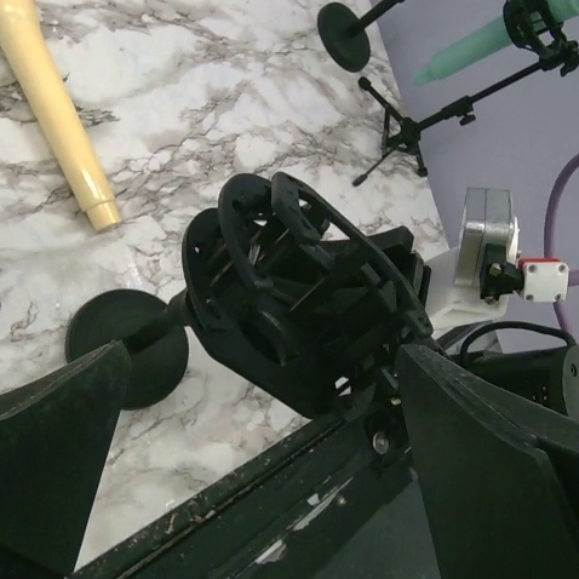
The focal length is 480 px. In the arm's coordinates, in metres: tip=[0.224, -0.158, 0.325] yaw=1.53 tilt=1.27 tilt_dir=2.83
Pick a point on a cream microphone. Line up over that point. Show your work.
Cream microphone: at (11, 21)
Spot straight below the gripper: (25, 405)
Error right in the picture ≈ -0.065 m
Error up in the picture ≈ 0.304 m
Picture right, in the arm's axes = (cos(yaw), sin(yaw)) = (cos(1.53), sin(1.53)) = (0.041, 0.999)
Picture up, in the arm's axes = (-sin(yaw), cos(yaw)) = (-0.999, 0.041)
Move = error right × picture right + error up × picture up = -0.065 × (0.041, 0.999) + 0.304 × (-0.999, 0.041) = (-0.306, -0.052) m
Target = tip + move = (0.224, -0.158) + (-0.306, -0.052) = (-0.082, -0.210) m
Length of the move = √((-0.306)² + (-0.052)²) = 0.310 m
Lined up before the move (within 0.02 m)? 0.310 ≥ 0.02, so no
